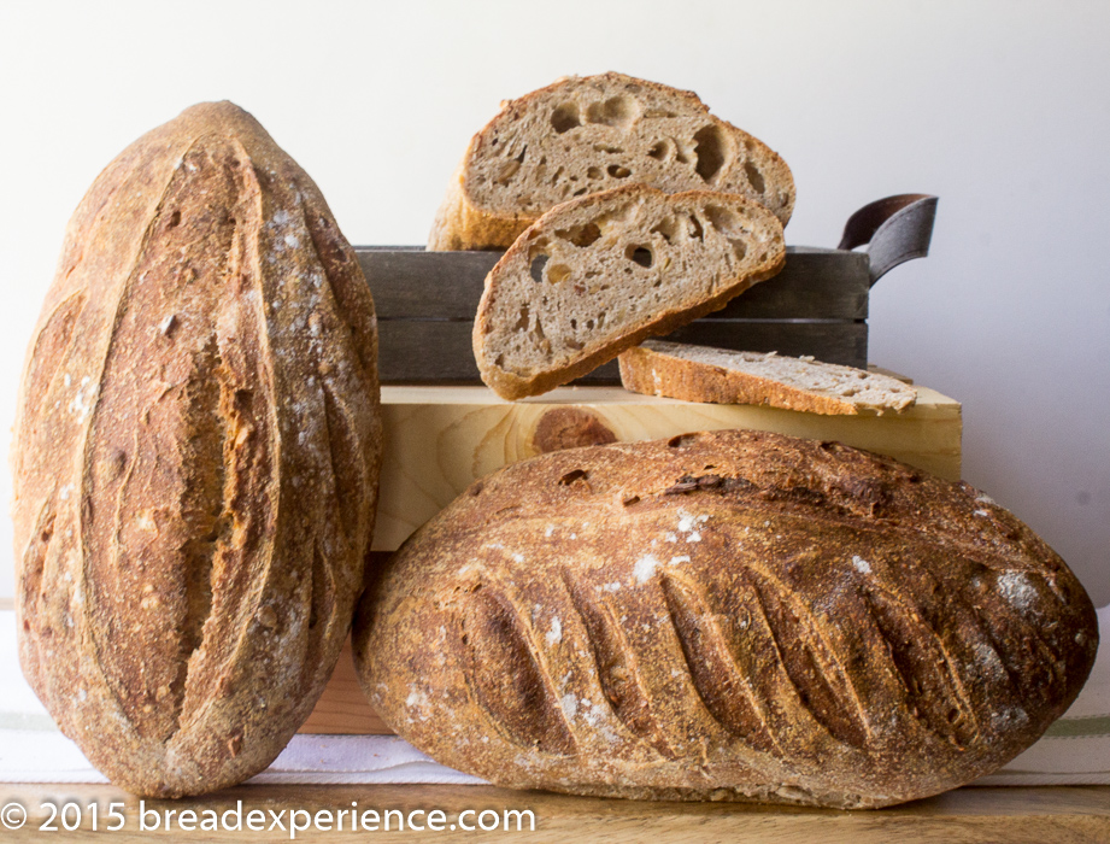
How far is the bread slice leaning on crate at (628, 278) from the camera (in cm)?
67.7
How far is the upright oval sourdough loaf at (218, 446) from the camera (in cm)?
60.2
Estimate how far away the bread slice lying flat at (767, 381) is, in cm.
66.6
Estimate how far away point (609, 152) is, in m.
0.72
